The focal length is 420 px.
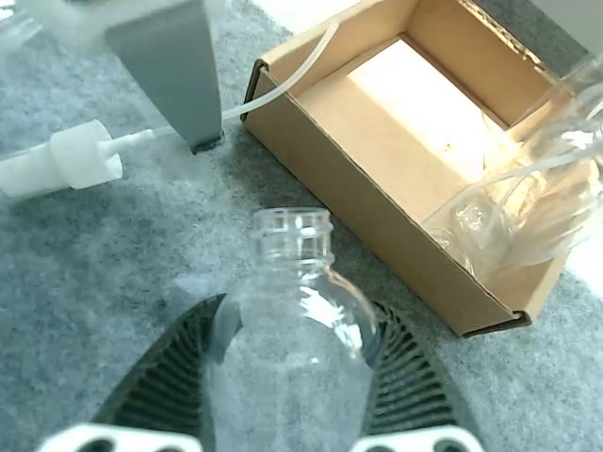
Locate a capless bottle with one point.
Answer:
(294, 255)

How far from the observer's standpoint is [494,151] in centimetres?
26.1

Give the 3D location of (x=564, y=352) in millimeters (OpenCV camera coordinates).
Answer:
(128, 64, 216)

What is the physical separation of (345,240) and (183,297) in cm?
7.8

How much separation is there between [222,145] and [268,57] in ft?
0.158

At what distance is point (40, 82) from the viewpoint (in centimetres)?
18.6

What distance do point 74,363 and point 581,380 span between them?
0.227 m

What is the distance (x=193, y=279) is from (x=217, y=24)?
5.81 inches

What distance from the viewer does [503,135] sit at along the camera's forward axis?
0.898 ft

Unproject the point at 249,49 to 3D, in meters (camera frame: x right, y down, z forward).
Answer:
(-0.035, -0.098, 0.236)

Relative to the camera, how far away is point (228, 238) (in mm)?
183

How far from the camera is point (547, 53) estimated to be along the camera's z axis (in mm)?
342

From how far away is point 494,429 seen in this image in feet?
0.607

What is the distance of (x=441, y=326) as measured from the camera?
19.9cm

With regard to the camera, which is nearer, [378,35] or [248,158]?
[248,158]

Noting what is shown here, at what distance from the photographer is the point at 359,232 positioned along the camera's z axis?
200mm

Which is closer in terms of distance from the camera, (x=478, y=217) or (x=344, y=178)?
(x=344, y=178)

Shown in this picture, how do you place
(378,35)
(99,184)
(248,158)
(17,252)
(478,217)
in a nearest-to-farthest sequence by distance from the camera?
(17,252), (99,184), (248,158), (478,217), (378,35)
